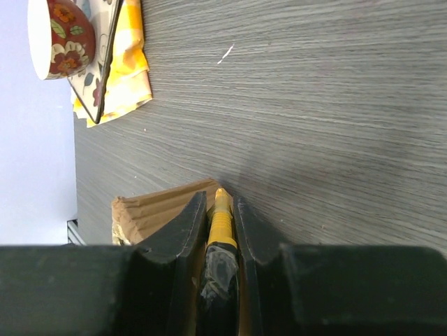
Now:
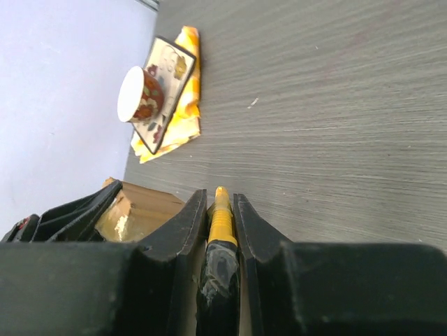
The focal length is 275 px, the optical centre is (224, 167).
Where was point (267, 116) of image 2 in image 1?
[249, 82]
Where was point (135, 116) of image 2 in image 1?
[53, 72]
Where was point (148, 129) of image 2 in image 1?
[85, 84]
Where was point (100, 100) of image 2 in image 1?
[13, 36]
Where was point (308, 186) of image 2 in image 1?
[322, 220]
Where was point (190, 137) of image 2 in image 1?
[139, 103]
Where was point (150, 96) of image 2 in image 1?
[68, 37]
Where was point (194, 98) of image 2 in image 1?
[135, 39]
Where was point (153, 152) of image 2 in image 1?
[95, 120]
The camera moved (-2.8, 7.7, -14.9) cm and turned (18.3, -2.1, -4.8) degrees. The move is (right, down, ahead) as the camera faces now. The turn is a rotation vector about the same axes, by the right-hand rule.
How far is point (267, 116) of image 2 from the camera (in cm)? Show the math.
Match in image 1: (249, 82)
Lens distortion: small
Corrected for the turn = (249, 82) rotated by (-18.3, 2.1, 4.8) degrees = (261, 175)
Disparity in y = 175 - 116 = 59 px
Pixels from centre = 175 - 167 = 8 px
Depth = (focal length · move down - pixels from centre · move ahead) / disparity = (275 · 7.7 - 8 · (-14.9)) / 59 = (2117.5 - (-119.2)) / 59 = 2236.7 / 59 = 37.9 cm
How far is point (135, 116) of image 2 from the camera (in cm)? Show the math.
Match in image 1: (53, 72)
Lens distortion: small
Corrected for the turn = (53, 72) rotated by (-18.3, 2.1, 4.8) degrees = (81, 152)
Disparity in x = 81 - 135 = -54 px
Pixels from centre = 81 - 224 = -143 px
Depth = (focal length · move right - pixels from centre · move ahead) / disparity = (275 · (-2.8) - (-143) · (-14.9)) / (-54) = (-770 - 2130.7) / (-54) = -2900.7 / (-54) = 53.7 cm
